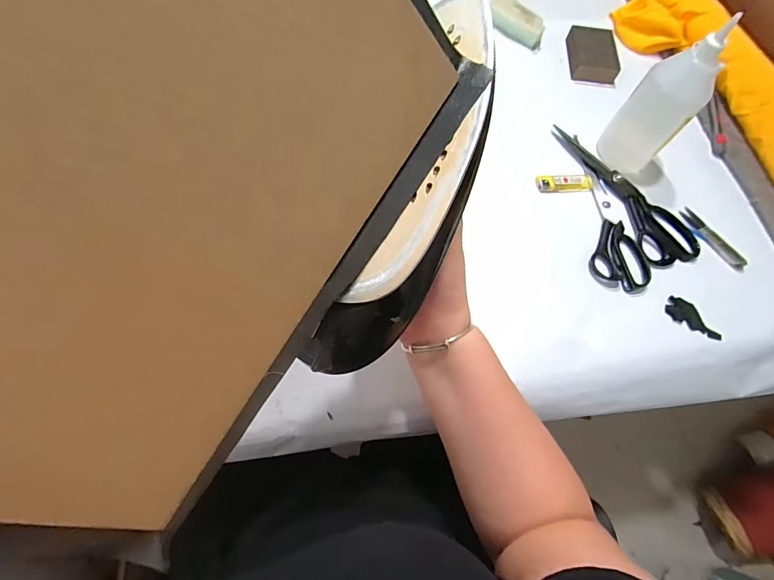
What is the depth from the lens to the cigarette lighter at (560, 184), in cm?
55.8
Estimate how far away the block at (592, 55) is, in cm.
65.7
